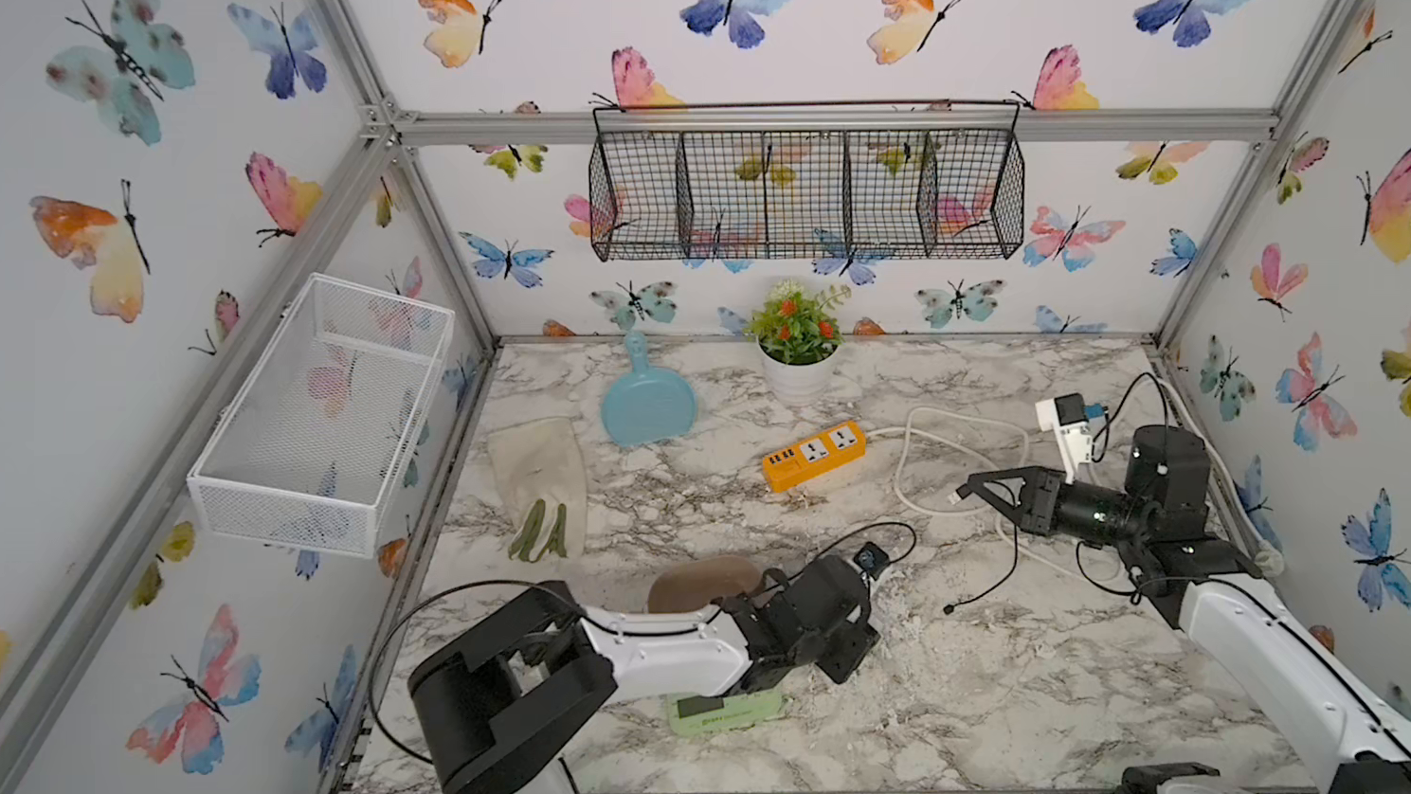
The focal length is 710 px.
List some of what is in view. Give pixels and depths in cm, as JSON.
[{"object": "potted plant white pot", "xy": [795, 385], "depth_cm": 110.3}, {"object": "beige cloth glove", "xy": [534, 460], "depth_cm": 106.4}, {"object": "blue plastic dustpan", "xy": [643, 406], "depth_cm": 113.1}]
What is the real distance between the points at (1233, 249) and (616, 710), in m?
1.094
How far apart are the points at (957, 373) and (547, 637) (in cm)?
84.4
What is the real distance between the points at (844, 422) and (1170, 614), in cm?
58.2
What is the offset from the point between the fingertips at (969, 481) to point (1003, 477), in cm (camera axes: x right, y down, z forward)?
2.9, -0.8, -2.6
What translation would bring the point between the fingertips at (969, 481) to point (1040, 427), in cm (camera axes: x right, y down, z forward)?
6.2, -6.0, -4.2
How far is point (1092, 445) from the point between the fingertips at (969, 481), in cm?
13.1
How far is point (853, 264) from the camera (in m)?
1.163
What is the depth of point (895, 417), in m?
1.129
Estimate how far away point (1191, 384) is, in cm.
121.5
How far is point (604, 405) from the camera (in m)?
1.125
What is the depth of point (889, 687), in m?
0.865
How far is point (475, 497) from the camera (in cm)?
103.2
